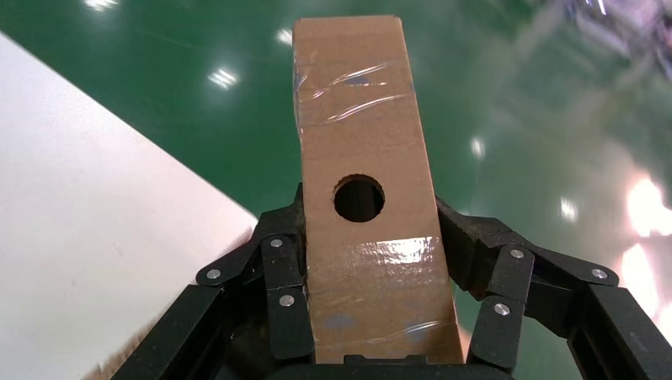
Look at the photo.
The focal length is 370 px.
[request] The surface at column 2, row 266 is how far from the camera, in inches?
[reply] 19.8 inches, roughly.
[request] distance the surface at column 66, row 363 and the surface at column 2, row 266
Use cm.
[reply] About 16.3 centimetres apart.
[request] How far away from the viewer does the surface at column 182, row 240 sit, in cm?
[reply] Roughly 59.7 centimetres.
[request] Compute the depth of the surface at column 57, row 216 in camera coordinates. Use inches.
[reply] That's 22.1 inches.
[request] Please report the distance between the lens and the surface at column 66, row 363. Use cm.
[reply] Depth: 47.2 centimetres.
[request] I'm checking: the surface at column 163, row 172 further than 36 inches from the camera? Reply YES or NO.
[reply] NO
